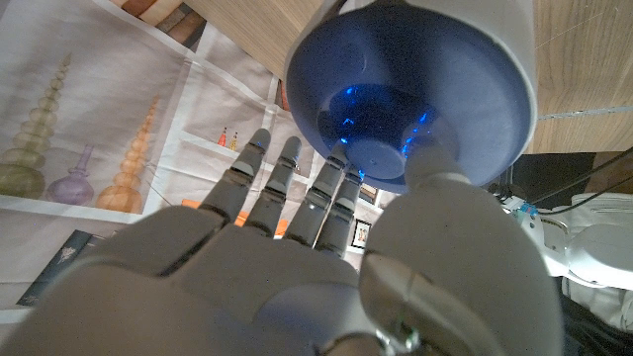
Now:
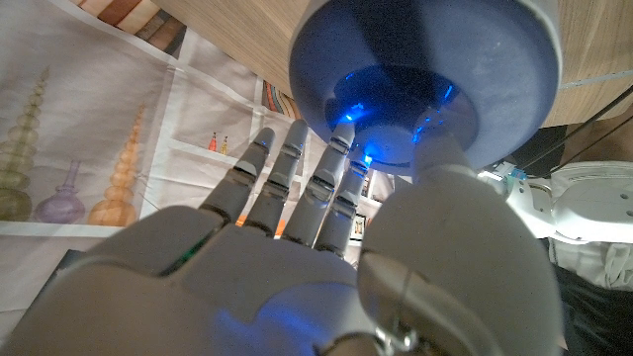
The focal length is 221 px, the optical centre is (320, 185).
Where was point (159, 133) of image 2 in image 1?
[171, 125]
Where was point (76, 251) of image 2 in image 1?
[82, 232]
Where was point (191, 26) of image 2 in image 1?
[211, 21]
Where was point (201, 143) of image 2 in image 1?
[211, 138]
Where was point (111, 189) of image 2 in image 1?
[120, 175]
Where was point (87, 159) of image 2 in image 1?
[100, 145]
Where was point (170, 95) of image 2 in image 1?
[185, 88]
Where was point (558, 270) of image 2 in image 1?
[569, 303]
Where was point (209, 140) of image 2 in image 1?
[219, 135]
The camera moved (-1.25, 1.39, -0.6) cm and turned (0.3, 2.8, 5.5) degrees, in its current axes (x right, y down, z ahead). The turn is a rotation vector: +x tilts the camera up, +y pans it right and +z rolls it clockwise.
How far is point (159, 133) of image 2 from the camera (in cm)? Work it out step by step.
In image 1: (171, 125)
Lens distortion: small
Without the rotation = (171, 125) rotated by (-0.3, -2.8, -5.5) degrees = (150, 140)
Parallax in x = 150 - 159 = -9 px, too small to triangulate
Depth by eye ≈ 41.6 cm
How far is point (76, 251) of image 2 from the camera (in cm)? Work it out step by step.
In image 1: (82, 232)
Lens distortion: small
Without the rotation = (82, 232) rotated by (-0.3, -2.8, -5.5) degrees = (63, 260)
Parallax in x = 63 - 76 = -13 px
Pixels from centre = 63 - 320 = -257 px
Depth = (focal length · move right - pixels from centre · move ahead) / parallax = (221 · (-1.25) - (-257) · (-0.6)) / (-13) = (-276.25 - 154.2) / (-13) = -430.45 / (-13) = 33.1 cm
